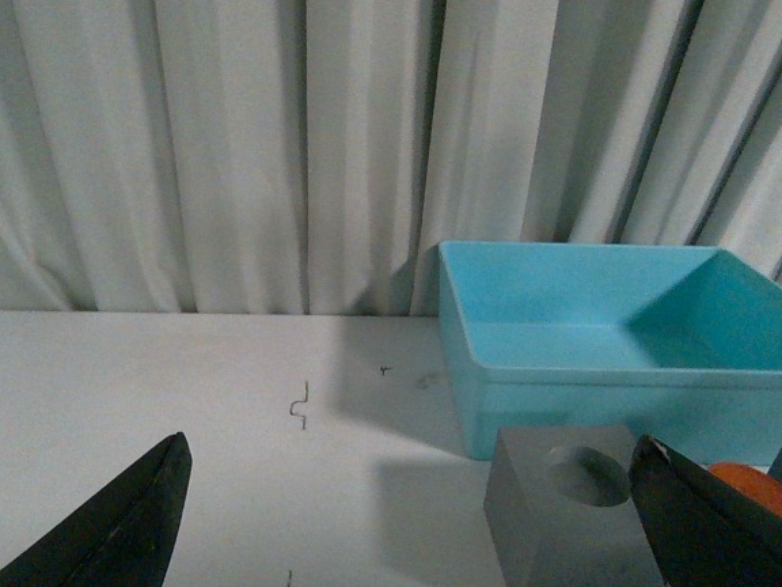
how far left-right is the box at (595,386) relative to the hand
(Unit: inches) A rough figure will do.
right: 7 inches

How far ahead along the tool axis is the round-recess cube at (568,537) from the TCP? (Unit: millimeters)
approx. 120 millimeters

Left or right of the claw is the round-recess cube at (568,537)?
right

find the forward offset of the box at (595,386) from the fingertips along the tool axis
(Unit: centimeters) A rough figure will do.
approx. 24 centimeters

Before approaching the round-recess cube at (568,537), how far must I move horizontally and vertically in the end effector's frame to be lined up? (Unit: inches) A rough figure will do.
right: 4 inches / down: 7 inches

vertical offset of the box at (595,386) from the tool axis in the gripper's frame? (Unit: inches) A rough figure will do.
down: 7 inches

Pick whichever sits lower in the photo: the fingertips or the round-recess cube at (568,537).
the round-recess cube at (568,537)

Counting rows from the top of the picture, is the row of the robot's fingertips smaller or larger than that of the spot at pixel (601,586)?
smaller

